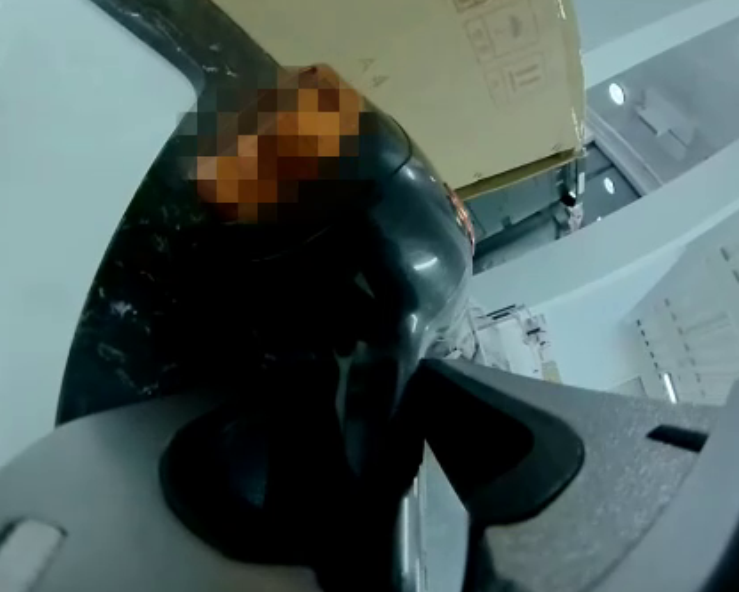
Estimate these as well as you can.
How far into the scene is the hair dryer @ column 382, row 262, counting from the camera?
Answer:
I'd say 7.9 cm.
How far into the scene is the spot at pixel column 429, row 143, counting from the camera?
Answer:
I'd say 30.7 cm.
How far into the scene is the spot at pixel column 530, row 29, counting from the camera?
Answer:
I'd say 15.0 cm.
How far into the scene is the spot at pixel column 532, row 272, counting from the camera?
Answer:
I'd say 111.1 cm.
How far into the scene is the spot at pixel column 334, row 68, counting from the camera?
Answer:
I'd say 20.8 cm.
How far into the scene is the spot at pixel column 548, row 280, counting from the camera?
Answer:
I'd say 106.2 cm.
